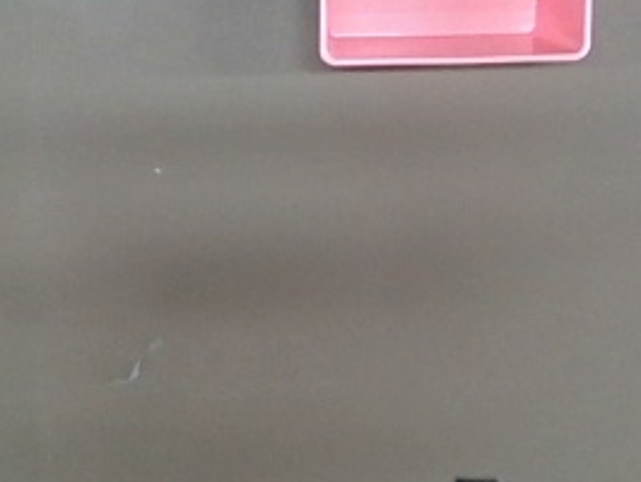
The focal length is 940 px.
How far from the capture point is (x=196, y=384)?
0.614 m

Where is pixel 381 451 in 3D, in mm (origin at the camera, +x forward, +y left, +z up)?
(637, -39, -139)

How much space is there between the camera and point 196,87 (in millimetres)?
560

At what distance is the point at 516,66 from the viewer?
1.880 feet

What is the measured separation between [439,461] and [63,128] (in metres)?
0.329

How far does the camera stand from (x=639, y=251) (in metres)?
0.611

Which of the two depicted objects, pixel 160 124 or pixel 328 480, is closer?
pixel 160 124

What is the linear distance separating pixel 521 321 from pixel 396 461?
0.125 m

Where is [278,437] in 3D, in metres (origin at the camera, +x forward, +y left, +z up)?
(0.628, 0.029, -0.129)

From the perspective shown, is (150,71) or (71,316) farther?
(71,316)

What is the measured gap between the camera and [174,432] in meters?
0.622

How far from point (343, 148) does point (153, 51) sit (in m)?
0.131

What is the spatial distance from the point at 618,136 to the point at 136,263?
31.1cm

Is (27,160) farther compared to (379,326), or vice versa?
(379,326)

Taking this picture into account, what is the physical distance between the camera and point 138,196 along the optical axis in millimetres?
576

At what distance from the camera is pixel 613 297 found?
2.030 ft

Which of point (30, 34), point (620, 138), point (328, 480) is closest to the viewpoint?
point (30, 34)

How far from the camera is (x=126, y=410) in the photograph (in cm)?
61.5

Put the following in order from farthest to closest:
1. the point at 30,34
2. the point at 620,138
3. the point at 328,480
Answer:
the point at 328,480 → the point at 620,138 → the point at 30,34

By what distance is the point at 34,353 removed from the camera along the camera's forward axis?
60.0 centimetres

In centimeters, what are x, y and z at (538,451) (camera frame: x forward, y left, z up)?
(64.5, -14.3, -13.9)

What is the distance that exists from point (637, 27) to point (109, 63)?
321mm

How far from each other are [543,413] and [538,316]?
0.221 feet
